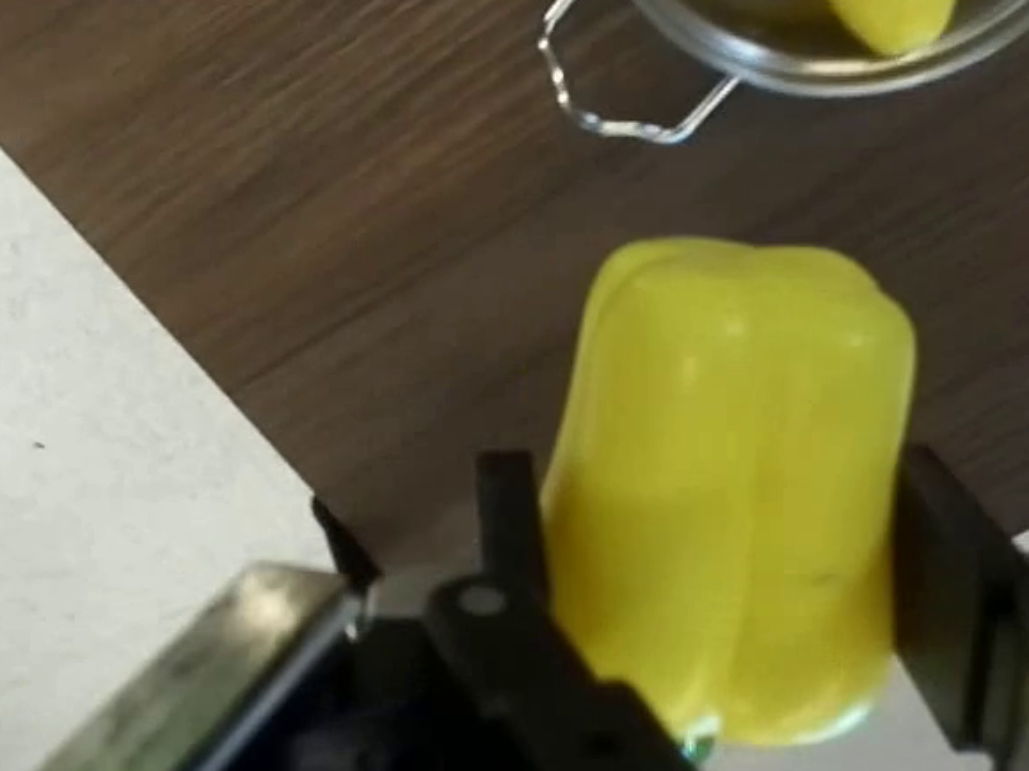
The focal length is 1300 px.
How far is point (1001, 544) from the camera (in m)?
0.138
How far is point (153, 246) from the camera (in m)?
0.296
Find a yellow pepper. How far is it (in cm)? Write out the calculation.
Position in the image: (717, 498)
Edges: (704, 734), (742, 245)
Size in the image = sqrt((742 - 704)^2 + (734 - 245)^2) = 490 px
True size: about 6.1 cm
Depth = focal length * true size / size in the image = 1300 * 6.1 / 490 = 16.2 cm
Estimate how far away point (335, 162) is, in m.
0.286
